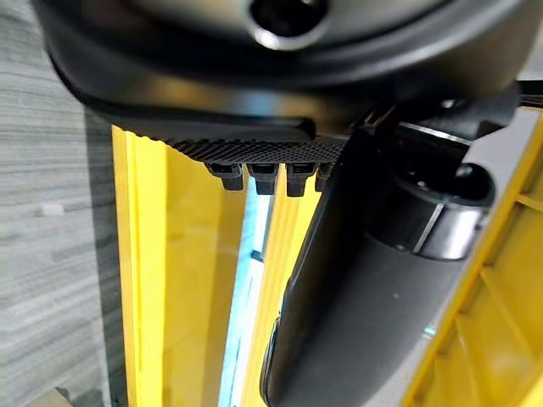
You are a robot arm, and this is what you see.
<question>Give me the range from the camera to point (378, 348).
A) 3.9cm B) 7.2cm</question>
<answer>B</answer>
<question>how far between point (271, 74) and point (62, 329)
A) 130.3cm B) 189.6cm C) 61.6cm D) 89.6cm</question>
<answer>D</answer>
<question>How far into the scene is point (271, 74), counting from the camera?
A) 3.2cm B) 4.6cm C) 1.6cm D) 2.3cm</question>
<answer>B</answer>
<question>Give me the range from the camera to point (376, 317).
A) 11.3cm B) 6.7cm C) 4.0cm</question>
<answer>B</answer>
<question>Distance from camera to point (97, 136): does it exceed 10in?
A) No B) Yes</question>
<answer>B</answer>
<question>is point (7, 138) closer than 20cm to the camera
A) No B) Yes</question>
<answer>A</answer>
